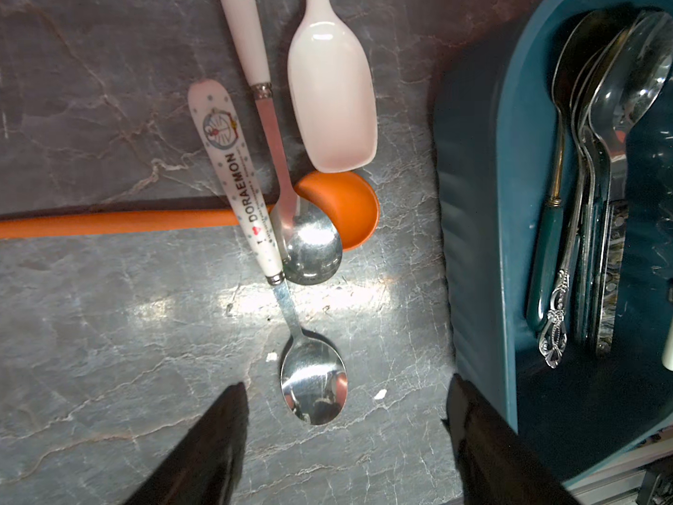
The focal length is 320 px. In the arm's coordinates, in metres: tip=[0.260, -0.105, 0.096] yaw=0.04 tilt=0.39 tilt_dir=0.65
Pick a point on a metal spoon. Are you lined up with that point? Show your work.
Metal spoon: at (310, 246)
Spot straight below the gripper: (302, 283)
Gap right in the image ~ 0.003 m
Gap up in the image ~ 0.021 m
Image right, in the arm's axes = (cos(yaw), sin(yaw)) = (cos(0.04), sin(0.04)) = (0.999, 0.040)
Image up, in the arm's axes = (-sin(yaw), cos(yaw)) = (-0.040, 0.999)
Move = gap right * image right + gap up * image up = 0.003 * (0.999, 0.040) + 0.021 * (-0.040, 0.999) = (0.002, 0.021) m
New position = tip + move = (0.260, -0.105) + (0.002, 0.021) = (0.262, -0.084) m
Length of the move = sqrt(0.002**2 + 0.021**2) = 0.021 m
Lined up (within 0.02 m)? 0.021 >= 0.02, so no
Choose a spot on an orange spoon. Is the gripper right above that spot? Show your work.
Orange spoon: at (341, 194)
Spot straight below the gripper: (302, 283)
Gap right in the image ~ 0.019 m
Gap up in the image ~ 0.044 m
Image right, in the arm's axes = (cos(yaw), sin(yaw)) = (cos(0.04), sin(0.04)) = (0.999, 0.040)
Image up, in the arm's axes = (-sin(yaw), cos(yaw)) = (-0.040, 0.999)
Move = gap right * image right + gap up * image up = 0.019 * (0.999, 0.040) + 0.044 * (-0.040, 0.999) = (0.017, 0.045) m
New position = tip + move = (0.260, -0.105) + (0.017, 0.045) = (0.277, -0.060) m
Length of the move = sqrt(0.017**2 + 0.045**2) = 0.048 m
Lined up (within 0.02 m)? 0.048 >= 0.02, so no
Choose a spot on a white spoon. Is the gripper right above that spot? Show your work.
White spoon: at (332, 93)
Spot straight below the gripper: (302, 283)
Gap right in the image ~ 0.015 m
Gap up in the image ~ 0.087 m
Image right, in the arm's axes = (cos(yaw), sin(yaw)) = (cos(0.04), sin(0.04)) = (0.999, 0.040)
Image up, in the arm's axes = (-sin(yaw), cos(yaw)) = (-0.040, 0.999)
Move = gap right * image right + gap up * image up = 0.015 * (0.999, 0.040) + 0.087 * (-0.040, 0.999) = (0.012, 0.088) m
New position = tip + move = (0.260, -0.105) + (0.012, 0.088) = (0.272, -0.017) m
Length of the move = sqrt(0.012**2 + 0.088**2) = 0.089 m
Lined up (within 0.02 m)? 0.089 >= 0.02, so no
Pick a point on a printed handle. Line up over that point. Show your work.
Printed handle: at (212, 106)
Spot straight below the gripper: (302, 283)
Gap right in the image ~ -0.034 m
Gap up in the image ~ 0.080 m
Image right, in the arm's axes = (cos(yaw), sin(yaw)) = (cos(0.04), sin(0.04)) = (0.999, 0.040)
Image up, in the arm's axes = (-sin(yaw), cos(yaw)) = (-0.040, 0.999)
Move = gap right * image right + gap up * image up = -0.034 * (0.999, 0.040) + 0.080 * (-0.040, 0.999) = (-0.037, 0.079) m
New position = tip + move = (0.260, -0.105) + (-0.037, 0.079) = (0.223, -0.026) m
Length of the move = sqrt((-0.037)**2 + 0.079**2) = 0.087 m
Lined up before moving (within 0.02 m)? 0.087 >= 0.02, so no
